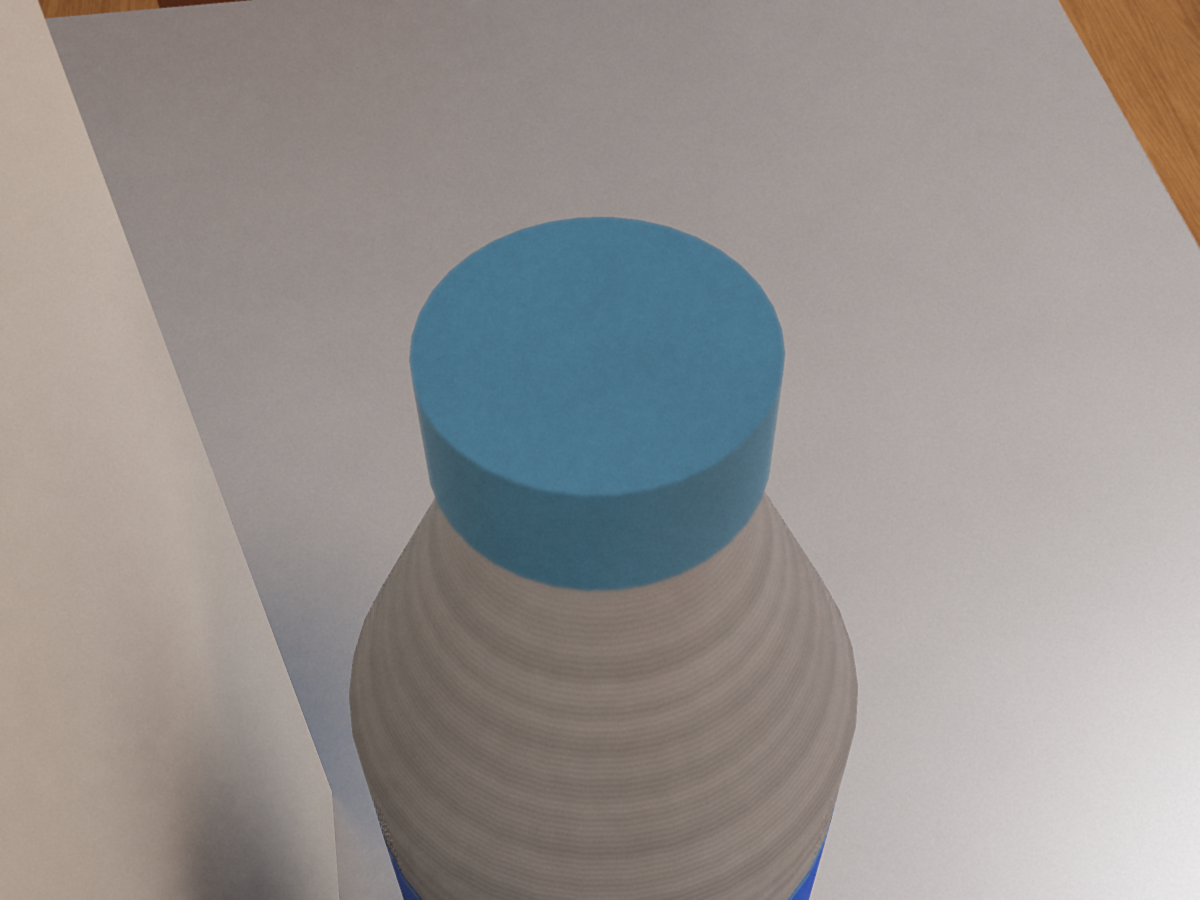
- farther one between the bottle at [602, 590] and pixel [366, 448]: pixel [366, 448]
- farther one between pixel [1151, 503] and pixel [864, 143]: pixel [864, 143]
- farther one between pixel [295, 738] and pixel [296, 650]: pixel [296, 650]
- camera-to-pixel [483, 785] distance: 5.3 inches
- sensor-to-pixel [796, 594] distance: 5.4 inches
- distance from the bottle at [602, 590] to pixel [296, 650]: 7.7 inches
